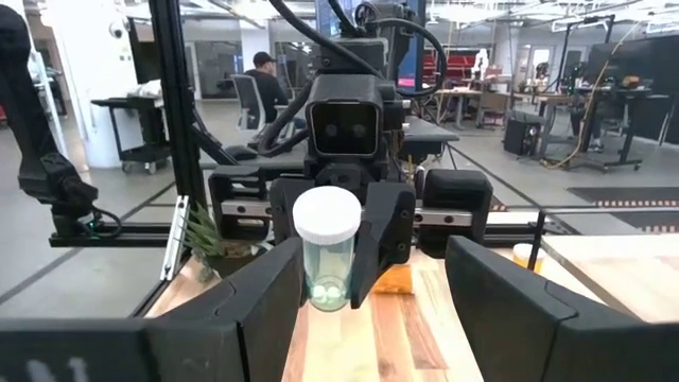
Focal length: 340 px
left or right to line up w/ the bottle?
left
fingertips to the bottle, forward component along the tool axis only?
2 cm
